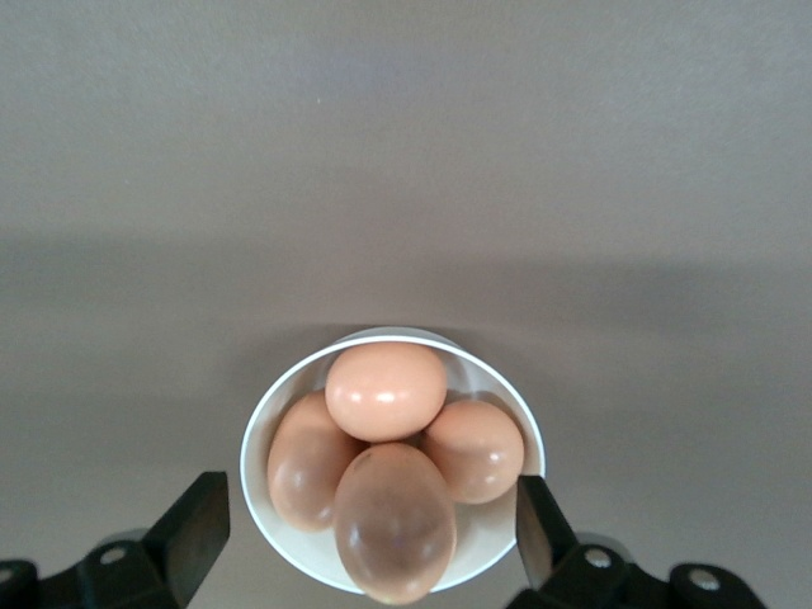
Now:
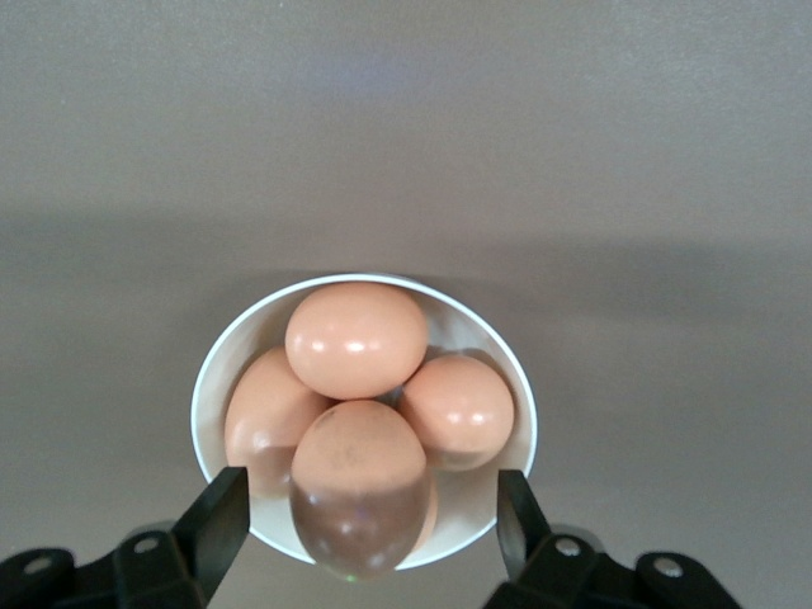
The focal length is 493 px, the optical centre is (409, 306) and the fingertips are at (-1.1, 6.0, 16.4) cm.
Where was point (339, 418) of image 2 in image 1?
[375, 459]
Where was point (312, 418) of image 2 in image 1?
[349, 458]
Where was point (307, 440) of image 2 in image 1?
[347, 480]
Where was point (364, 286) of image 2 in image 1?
[393, 345]
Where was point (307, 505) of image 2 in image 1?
[351, 538]
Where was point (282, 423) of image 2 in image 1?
[321, 462]
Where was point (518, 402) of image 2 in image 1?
[527, 440]
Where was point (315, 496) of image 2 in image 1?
[357, 529]
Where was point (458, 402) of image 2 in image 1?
[476, 444]
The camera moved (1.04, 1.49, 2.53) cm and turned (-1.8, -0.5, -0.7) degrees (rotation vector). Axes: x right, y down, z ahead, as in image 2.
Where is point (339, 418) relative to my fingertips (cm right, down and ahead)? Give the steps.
Match in image 1: (375, 459)
Lens distortion: small
Corrected for the turn = (375, 459) rotated by (1.8, 0.5, 0.7) degrees = (378, 442)
Parallax in x = 378 - 339 = 39 px
Pixels from centre = 378 - 409 = -31 px
Depth = (focal length * move right - pixels from centre * move ahead) / parallax = (493 * 1.04 - (-31) * 2.53) / 39 = (512.72 - (-78.43)) / 39 = 591.15 / 39 = 15.2 cm
Right of the camera = (x - centre x) * depth / focal length = (339 - 409) * 15.2 / 493 = -2.2 cm
Down from the camera = (y - centre y) * depth / focal length = (418 - 306) * 15.2 / 493 = 3.5 cm
From the fingertips = (right, down, depth) - fingertips = (-2.2, 3.5, 15.2) - (-1.1, 6.0, 16.4) = (-1.1, -2.5, -1.2) cm
Would closing now pinch that exact spot? no
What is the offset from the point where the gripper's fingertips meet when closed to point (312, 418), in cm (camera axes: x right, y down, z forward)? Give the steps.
Match in image 1: (349, 458)
Lens distortion: small
Corrected for the turn = (349, 458) rotated by (1.8, 0.5, 0.7) degrees = (352, 440)
Parallax in x = 352 - 312 = 40 px
Pixels from centre = 352 - 409 = -57 px
Depth = (focal length * move right - pixels from centre * move ahead) / parallax = (493 * 1.04 - (-57) * 2.53) / 40 = (512.72 - (-144.21)) / 40 = 656.93 / 40 = 16.4 cm
Right of the camera = (x - centre x) * depth / focal length = (312 - 409) * 16.4 / 493 = -3.2 cm
Down from the camera = (y - centre y) * depth / focal length = (418 - 306) * 16.4 / 493 = 3.7 cm
From the fingertips = (right, down, depth) - fingertips = (-3.2, 3.7, 16.4) - (-1.1, 6.0, 16.4) = (-2.1, -2.3, 0.0) cm
Would closing now pinch that exact spot? no
